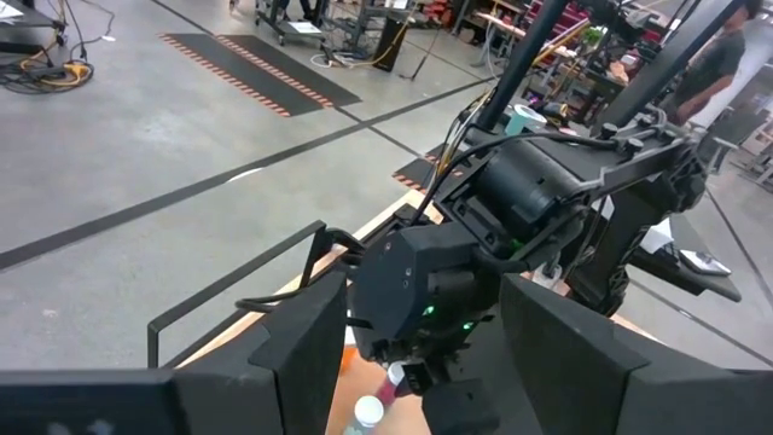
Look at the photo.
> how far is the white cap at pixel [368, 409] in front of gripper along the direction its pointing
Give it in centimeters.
18.3
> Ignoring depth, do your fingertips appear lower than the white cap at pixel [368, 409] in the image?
no
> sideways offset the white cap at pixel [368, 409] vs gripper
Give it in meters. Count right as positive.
-0.030
